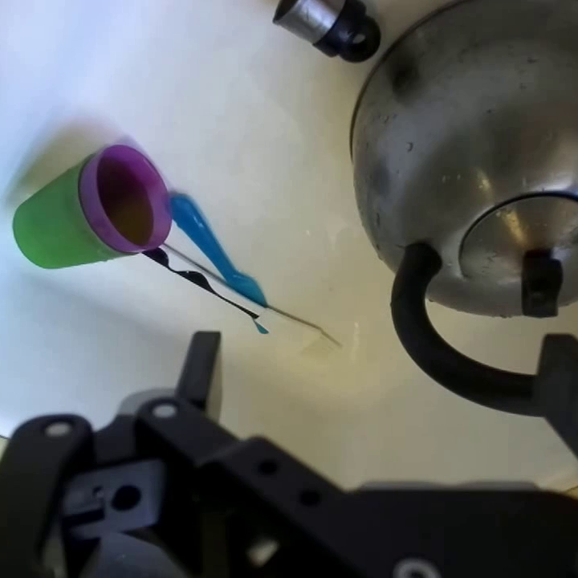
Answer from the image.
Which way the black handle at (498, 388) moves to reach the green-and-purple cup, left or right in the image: left.
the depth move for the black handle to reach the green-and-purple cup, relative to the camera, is farther
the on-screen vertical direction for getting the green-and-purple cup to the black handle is down
